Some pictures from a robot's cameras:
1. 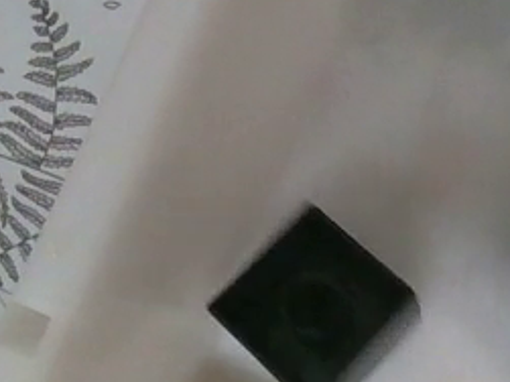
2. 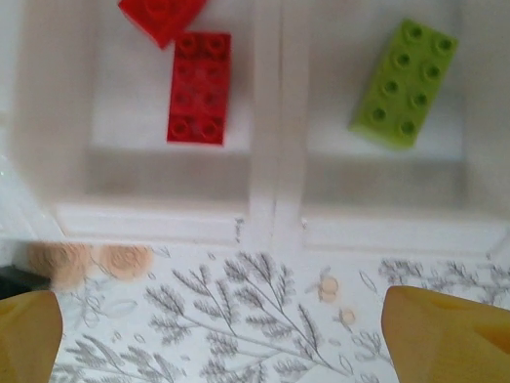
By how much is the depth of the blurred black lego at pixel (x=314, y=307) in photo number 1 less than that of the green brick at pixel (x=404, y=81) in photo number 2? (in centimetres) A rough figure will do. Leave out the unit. 3
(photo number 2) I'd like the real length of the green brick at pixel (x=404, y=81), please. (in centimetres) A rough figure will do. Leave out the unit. 7
